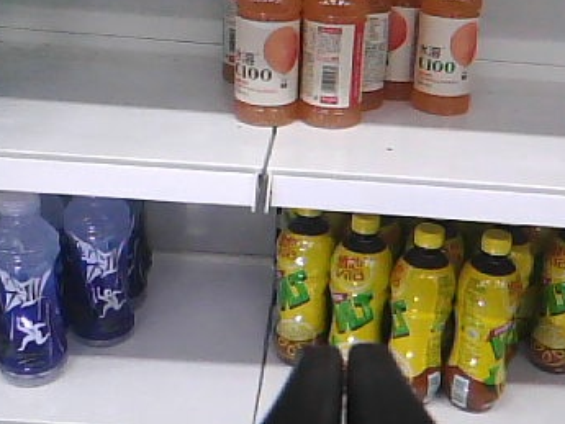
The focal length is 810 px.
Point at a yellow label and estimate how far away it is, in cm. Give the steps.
Pixel: (421, 292)
Edges: (392, 316), (445, 324)
Size in pixels = √((445 - 392)² + (324 - 316)²) = 54 px
Physical size ≈ 5.7 cm
Depth = focal length · physical size / size in pixels = 810 · 5.7 / 54 = 85.5 cm
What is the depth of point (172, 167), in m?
0.708
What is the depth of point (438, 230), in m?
0.828
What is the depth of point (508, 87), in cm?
97.7
